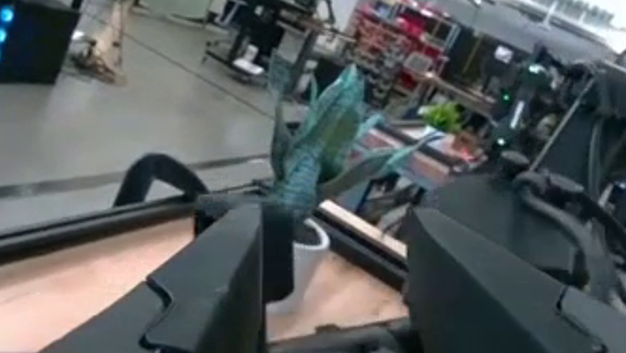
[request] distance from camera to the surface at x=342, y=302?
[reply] roughly 68.5 centimeters
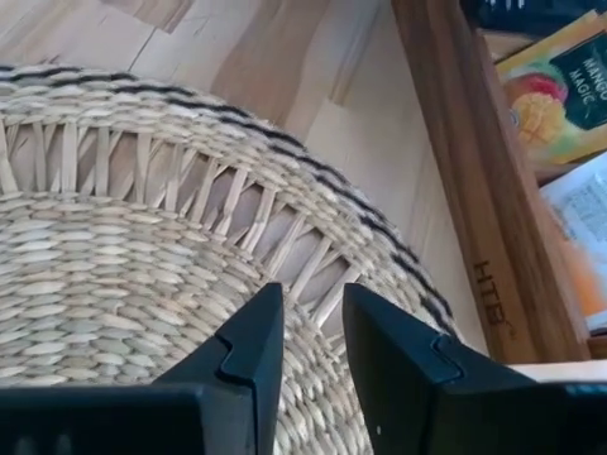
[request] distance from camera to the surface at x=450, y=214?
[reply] roughly 22.4 centimeters
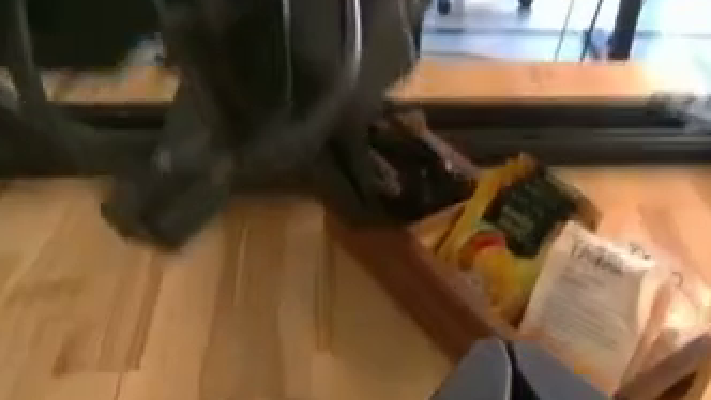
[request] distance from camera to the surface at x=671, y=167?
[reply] roughly 51.0 centimeters
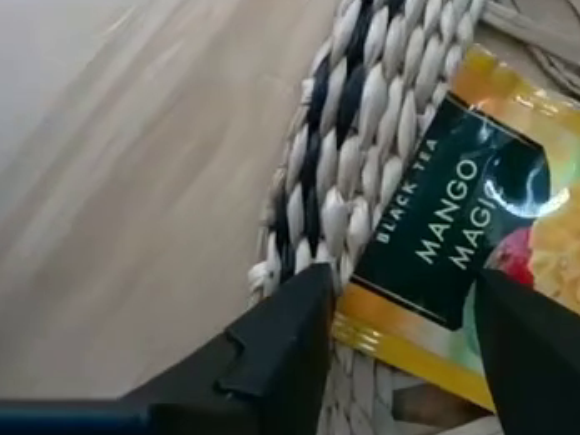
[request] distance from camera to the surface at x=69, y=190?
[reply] roughly 10.8 centimeters
